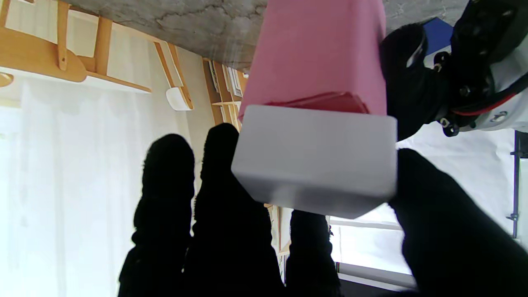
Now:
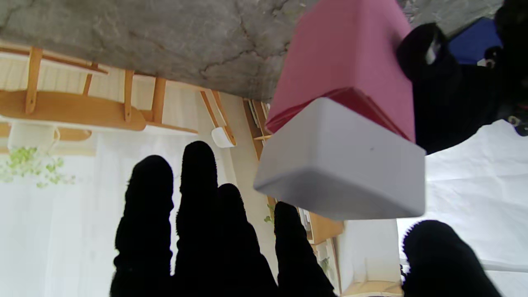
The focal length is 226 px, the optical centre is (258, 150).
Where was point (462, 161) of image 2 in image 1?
hidden
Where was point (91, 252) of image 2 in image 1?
[23, 218]
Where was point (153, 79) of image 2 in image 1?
[96, 18]
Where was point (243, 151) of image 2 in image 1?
[200, 116]
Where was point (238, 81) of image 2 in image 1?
[199, 37]
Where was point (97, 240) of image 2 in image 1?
[30, 206]
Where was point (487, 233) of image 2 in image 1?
hidden
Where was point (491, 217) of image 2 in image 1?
hidden
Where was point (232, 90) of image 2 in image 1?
[191, 46]
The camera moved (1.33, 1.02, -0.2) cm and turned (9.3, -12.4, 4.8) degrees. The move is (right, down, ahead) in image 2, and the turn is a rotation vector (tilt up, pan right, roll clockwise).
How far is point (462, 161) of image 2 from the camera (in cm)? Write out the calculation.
In image 1: hidden, so can't triangulate
Estimated depth ≈ 138.9 cm
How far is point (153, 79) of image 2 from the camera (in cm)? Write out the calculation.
In image 1: (96, 18)
Lens distortion: small
Without the rotation = (96, 18) rotated by (-9.3, 12.4, -4.8) degrees = (162, 84)
Shift in x = 162 - 153 = 9 px, too small to triangulate
Estimated depth ≈ 43.3 cm
